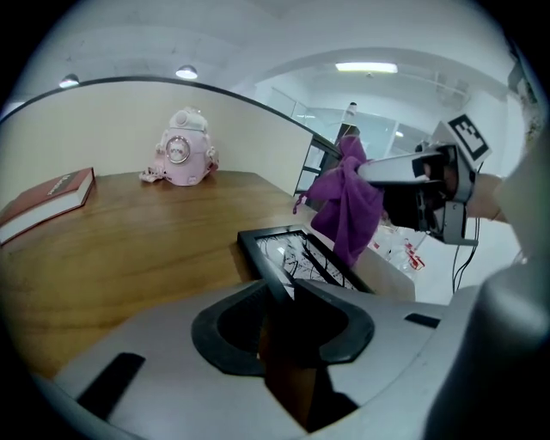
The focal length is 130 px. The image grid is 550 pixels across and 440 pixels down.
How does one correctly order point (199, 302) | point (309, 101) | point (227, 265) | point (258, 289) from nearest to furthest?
point (199, 302), point (258, 289), point (227, 265), point (309, 101)

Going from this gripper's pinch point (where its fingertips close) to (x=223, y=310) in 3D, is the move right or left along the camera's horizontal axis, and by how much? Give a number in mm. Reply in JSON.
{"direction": "left", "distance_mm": 35}

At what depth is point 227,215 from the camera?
0.678ft

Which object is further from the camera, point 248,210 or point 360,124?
point 360,124

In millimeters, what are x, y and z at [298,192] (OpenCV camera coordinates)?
(163, -194, 948)

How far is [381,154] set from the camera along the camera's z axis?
2062 mm

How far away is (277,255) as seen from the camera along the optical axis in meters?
0.148

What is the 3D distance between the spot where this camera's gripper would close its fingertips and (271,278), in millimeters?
15

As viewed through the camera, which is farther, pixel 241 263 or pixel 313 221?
pixel 313 221

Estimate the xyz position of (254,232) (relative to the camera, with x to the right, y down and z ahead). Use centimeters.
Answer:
(-2.8, 1.9, 16.4)

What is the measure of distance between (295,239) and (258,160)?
41.9cm

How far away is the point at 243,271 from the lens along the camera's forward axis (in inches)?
5.05

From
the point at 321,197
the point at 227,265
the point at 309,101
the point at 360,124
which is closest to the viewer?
the point at 227,265

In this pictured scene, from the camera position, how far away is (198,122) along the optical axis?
21.3 cm

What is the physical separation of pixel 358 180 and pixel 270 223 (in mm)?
148

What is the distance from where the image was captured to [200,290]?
96mm

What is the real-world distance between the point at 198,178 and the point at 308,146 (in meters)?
0.563

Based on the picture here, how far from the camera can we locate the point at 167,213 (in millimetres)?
163

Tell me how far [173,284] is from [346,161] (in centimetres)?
22.4

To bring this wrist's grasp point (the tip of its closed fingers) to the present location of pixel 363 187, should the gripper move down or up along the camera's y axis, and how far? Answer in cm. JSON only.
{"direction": "up", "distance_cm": 8.7}

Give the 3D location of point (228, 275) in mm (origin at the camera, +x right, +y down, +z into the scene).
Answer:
(-49, 58, 119)

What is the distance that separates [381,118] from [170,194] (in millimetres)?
3627

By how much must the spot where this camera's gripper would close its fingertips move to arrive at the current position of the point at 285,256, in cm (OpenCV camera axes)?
(0.3, -0.7, 4.1)

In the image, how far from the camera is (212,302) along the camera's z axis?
0.207 feet

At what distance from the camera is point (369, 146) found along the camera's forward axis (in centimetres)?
223.3

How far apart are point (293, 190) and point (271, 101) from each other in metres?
3.211

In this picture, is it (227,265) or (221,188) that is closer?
(227,265)
